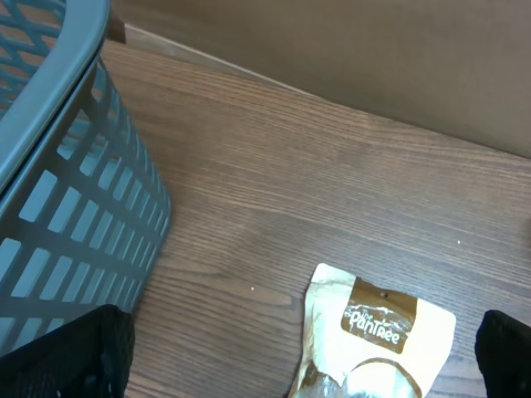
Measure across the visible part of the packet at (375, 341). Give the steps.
Physical size ~ 14.8 cm
Edges: (304, 330), (448, 354)
Apparent size = sqrt((448 - 304)**2 + (354 - 330)**2) = 146 px
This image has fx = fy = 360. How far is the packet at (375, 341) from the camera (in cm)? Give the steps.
Distance = focal length * physical size / apparent size = 360 * 14.8 / 146 = 36.5 cm
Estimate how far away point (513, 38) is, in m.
0.321
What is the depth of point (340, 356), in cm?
34.7
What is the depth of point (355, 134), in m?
0.464
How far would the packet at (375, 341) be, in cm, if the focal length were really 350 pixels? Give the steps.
Distance = focal length * physical size / apparent size = 350 * 14.8 / 146 = 35.5 cm
